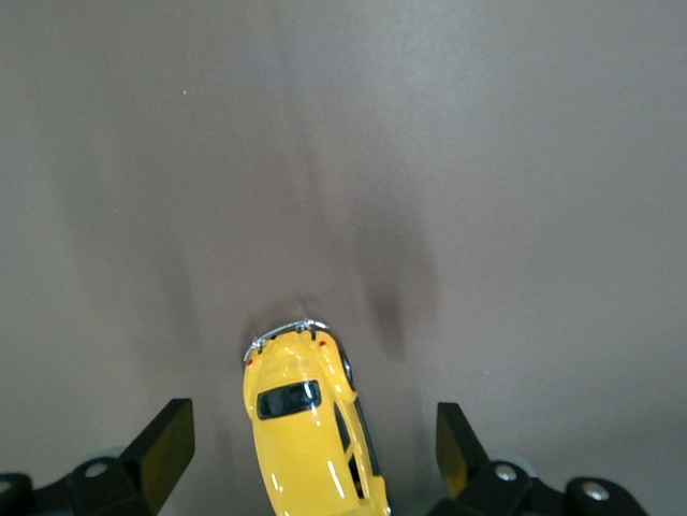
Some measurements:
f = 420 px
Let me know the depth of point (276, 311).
7.4 inches
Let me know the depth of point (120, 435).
7.8 inches
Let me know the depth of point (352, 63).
6.9 inches
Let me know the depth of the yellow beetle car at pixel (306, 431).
6.5 inches
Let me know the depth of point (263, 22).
6.9 inches
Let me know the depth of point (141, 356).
7.6 inches
